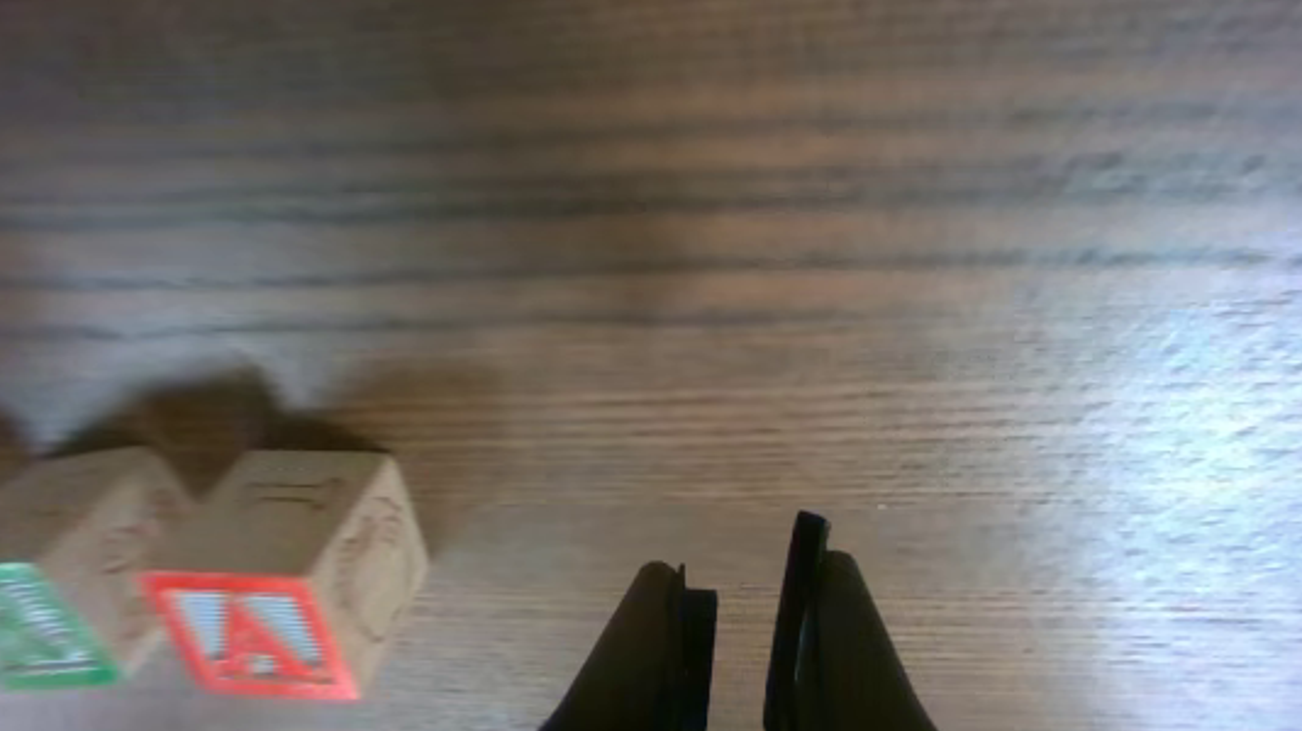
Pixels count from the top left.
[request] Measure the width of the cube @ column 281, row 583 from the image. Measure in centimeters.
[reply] 4.6
